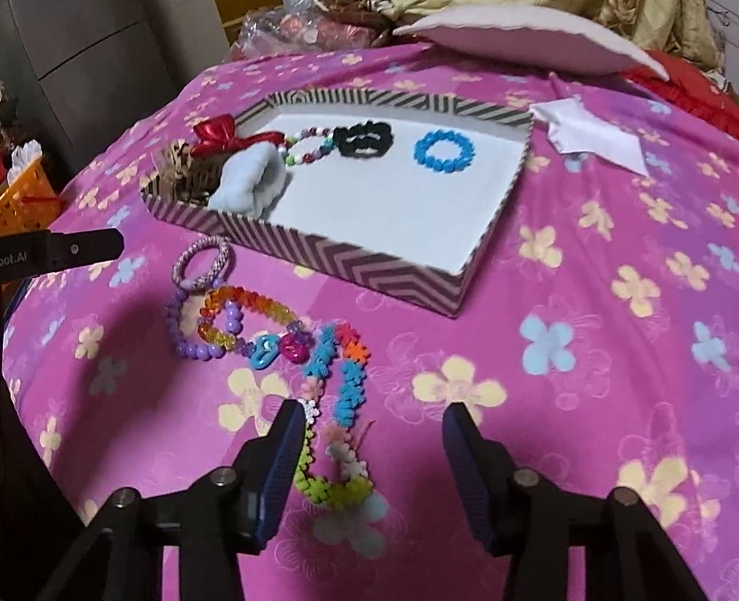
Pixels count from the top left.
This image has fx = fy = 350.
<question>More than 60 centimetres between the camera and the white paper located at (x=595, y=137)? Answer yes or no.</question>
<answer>No</answer>
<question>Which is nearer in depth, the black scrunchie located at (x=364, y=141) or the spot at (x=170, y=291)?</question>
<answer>The spot at (x=170, y=291)</answer>
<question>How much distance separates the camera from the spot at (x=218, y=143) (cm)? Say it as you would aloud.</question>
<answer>Thirty-three centimetres</answer>
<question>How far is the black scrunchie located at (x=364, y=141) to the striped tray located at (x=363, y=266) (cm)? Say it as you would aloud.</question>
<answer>Seventeen centimetres</answer>
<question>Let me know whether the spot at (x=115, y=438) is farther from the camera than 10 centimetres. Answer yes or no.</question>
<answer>Yes</answer>
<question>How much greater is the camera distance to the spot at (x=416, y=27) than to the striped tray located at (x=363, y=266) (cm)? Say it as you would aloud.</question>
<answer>Twenty-one centimetres</answer>
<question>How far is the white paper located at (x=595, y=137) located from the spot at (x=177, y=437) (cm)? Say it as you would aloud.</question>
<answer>Forty-three centimetres</answer>
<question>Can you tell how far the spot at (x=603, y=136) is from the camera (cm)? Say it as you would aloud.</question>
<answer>Twenty-seven centimetres</answer>
